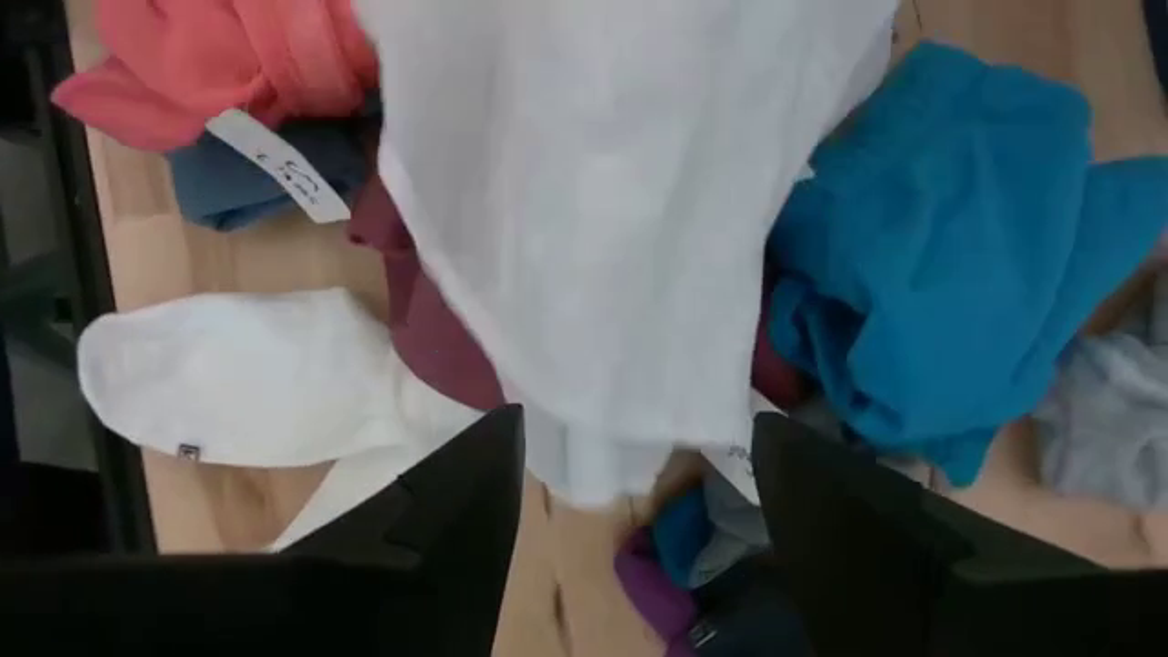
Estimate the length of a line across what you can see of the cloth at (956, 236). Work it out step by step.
Physical span: about 15.5 cm
Opposite edges: (832, 405), (1066, 88)
Span in pixels = sqrt((1066 - 832)^2 + (405 - 88)^2) = 394 px
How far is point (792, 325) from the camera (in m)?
0.24
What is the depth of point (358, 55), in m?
0.21
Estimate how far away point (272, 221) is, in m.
0.27
